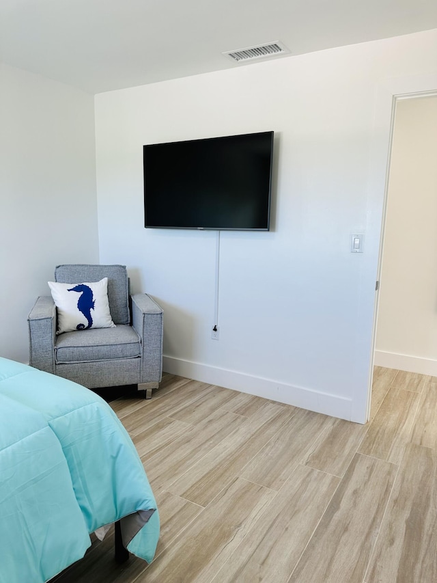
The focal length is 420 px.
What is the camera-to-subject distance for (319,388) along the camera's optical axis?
301 cm

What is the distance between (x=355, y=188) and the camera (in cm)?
272

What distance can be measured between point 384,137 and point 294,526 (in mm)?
2241

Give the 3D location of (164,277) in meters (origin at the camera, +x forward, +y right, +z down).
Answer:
(3.67, -0.48, -0.13)

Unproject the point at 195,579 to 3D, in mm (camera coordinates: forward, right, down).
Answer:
(1585, -87, 1088)

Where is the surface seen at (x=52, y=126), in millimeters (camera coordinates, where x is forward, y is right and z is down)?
(3529, -1395, -1392)

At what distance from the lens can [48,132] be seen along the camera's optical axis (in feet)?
11.5

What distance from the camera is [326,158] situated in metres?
2.79

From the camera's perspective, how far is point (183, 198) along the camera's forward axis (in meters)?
3.35

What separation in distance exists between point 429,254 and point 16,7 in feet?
11.5

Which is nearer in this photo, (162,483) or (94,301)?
(162,483)

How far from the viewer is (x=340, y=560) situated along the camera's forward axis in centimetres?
169

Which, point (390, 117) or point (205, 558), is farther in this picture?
point (390, 117)

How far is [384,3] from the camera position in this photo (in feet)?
6.83

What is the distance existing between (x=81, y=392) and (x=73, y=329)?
175 centimetres

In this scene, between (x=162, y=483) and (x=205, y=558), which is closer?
(x=205, y=558)

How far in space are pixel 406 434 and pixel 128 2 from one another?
3.01 m

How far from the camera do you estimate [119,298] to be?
3562 mm

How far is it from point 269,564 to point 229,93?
293 cm

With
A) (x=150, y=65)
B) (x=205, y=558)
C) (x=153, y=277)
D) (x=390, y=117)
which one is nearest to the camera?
(x=205, y=558)

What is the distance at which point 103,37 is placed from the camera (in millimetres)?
2586

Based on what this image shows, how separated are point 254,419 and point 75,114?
299cm

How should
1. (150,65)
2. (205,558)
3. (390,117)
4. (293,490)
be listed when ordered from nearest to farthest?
(205,558) < (293,490) < (390,117) < (150,65)
